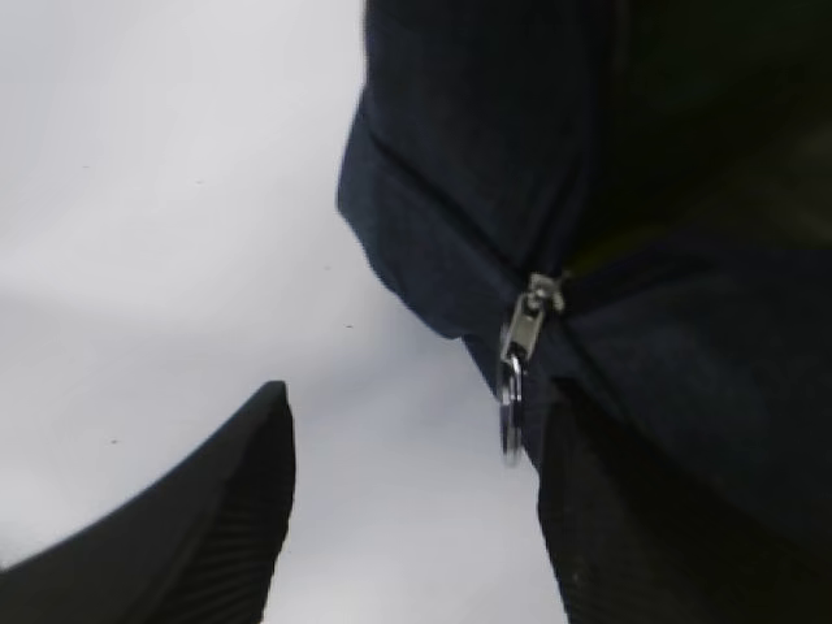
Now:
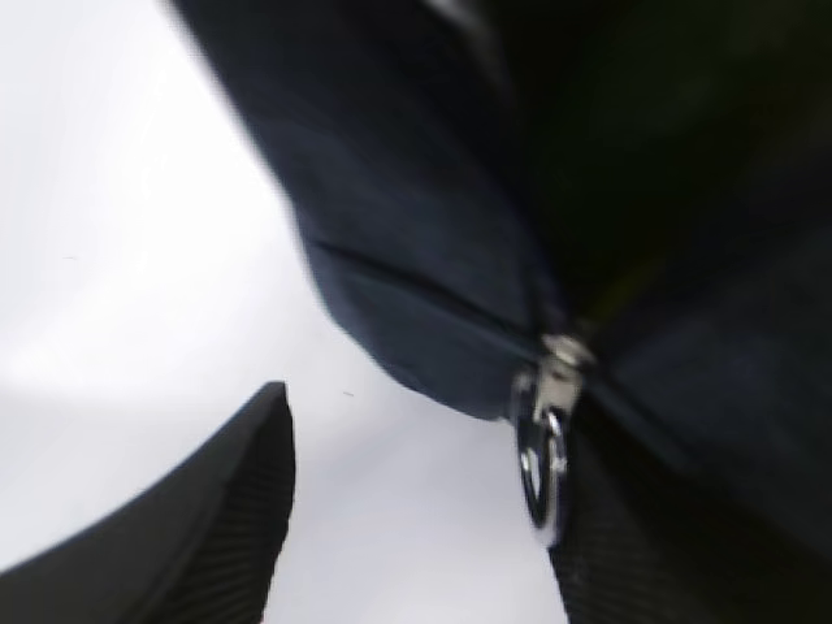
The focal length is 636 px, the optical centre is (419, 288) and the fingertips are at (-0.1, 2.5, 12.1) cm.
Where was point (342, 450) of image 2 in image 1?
[337, 379]
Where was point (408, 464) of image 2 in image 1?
[401, 398]
